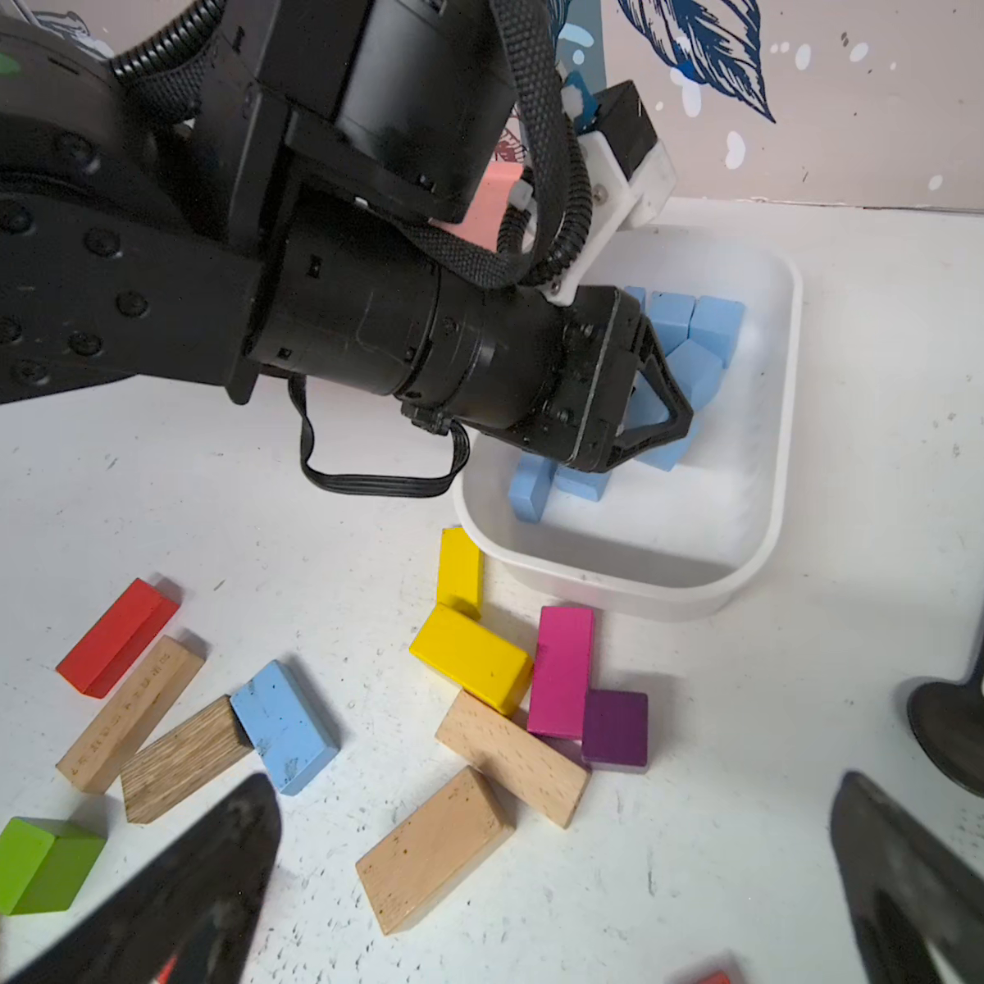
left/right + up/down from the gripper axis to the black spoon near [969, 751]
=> 17.7 centimeters to the right, 11.4 centimeters down
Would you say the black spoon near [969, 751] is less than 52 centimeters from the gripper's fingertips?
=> yep
